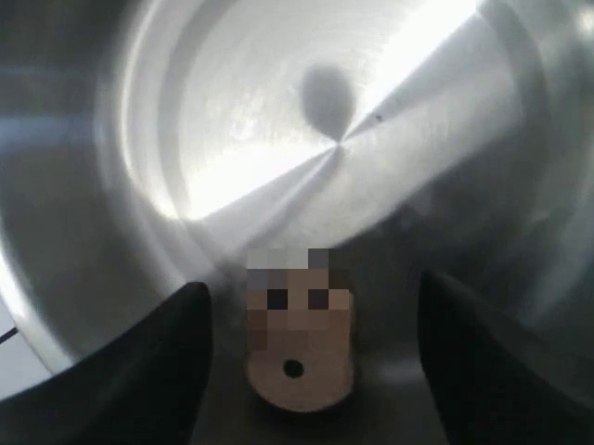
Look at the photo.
Is point 576,387 more in the foreground than point 300,79?
A. No
B. Yes
Answer:
B. Yes
point 522,277 further than 60 millimeters from cam
A. Yes
B. No
Answer:
A. Yes
Is point 161,126 less than 90 millimeters from the camera?
A. Yes
B. No
Answer:
B. No
